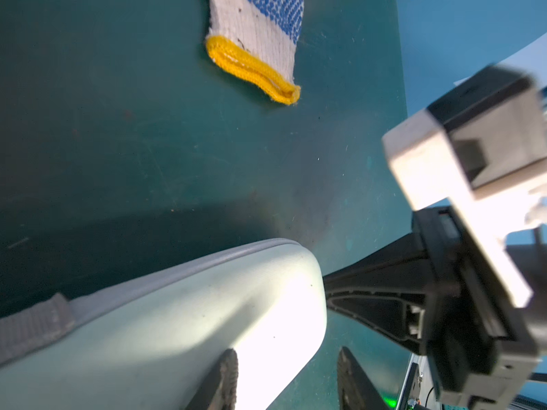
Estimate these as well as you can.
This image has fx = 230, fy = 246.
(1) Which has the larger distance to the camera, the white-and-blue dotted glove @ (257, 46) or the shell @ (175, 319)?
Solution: white-and-blue dotted glove
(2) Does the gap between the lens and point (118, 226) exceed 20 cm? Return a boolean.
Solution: false
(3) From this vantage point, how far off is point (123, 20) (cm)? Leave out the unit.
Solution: 10.2
